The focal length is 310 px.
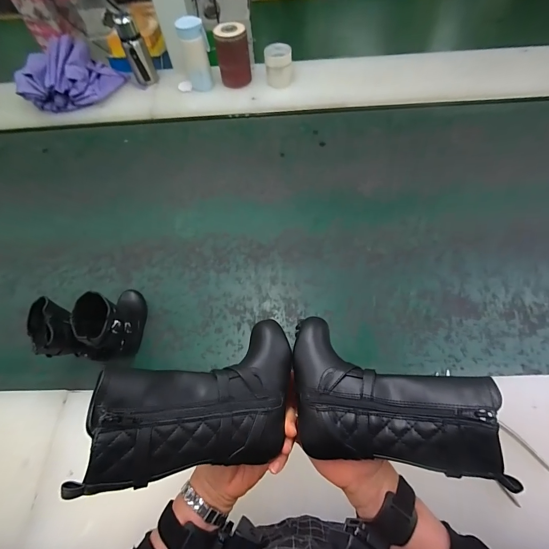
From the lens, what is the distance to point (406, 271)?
2.358ft

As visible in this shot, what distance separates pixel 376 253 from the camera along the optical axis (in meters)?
0.742

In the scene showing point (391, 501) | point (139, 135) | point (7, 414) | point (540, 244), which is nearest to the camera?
point (391, 501)

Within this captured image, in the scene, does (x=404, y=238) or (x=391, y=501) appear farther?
(x=404, y=238)

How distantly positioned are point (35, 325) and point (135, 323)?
0.174m

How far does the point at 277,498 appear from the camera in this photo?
0.544 m

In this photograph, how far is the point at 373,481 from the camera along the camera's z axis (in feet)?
1.018

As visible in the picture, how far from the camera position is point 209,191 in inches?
35.95

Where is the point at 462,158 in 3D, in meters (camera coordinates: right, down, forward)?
(0.579, -0.358, 0.944)

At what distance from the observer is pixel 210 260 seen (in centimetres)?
75.5

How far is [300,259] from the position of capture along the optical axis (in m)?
0.738

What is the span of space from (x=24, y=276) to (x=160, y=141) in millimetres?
568

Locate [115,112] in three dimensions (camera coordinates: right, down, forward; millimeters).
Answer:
(-527, -538, 1021)

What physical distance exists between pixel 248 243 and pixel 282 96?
589 mm

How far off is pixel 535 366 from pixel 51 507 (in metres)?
0.890

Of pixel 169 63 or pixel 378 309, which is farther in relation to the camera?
pixel 169 63

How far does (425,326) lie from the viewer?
643 millimetres

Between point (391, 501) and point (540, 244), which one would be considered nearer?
point (391, 501)

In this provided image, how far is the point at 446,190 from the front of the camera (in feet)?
2.874

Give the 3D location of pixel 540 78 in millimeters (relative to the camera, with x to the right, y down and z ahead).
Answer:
(936, -690, 1079)

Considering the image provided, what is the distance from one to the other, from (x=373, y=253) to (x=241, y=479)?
1.863 feet

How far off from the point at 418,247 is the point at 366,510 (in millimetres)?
598

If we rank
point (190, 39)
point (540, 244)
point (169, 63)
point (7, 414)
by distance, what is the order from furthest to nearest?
point (169, 63)
point (190, 39)
point (540, 244)
point (7, 414)
